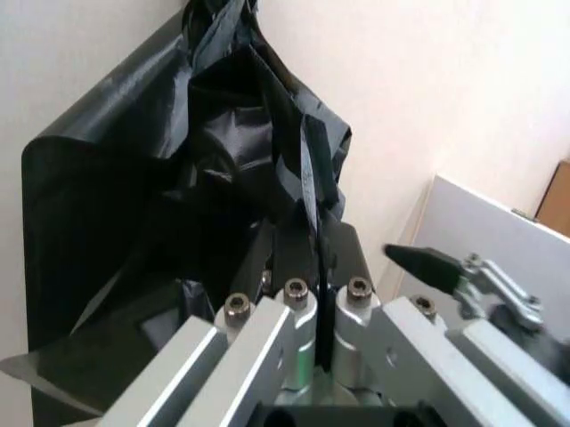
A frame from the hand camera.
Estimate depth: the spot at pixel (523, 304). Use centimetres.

19.2

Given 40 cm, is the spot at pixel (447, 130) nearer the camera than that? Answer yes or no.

No

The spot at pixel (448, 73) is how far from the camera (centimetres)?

61.2

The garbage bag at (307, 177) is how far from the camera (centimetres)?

12.7

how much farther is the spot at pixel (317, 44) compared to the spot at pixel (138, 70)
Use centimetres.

18.8

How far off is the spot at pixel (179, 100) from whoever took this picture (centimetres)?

23.4

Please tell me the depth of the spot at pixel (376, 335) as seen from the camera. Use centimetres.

7.9

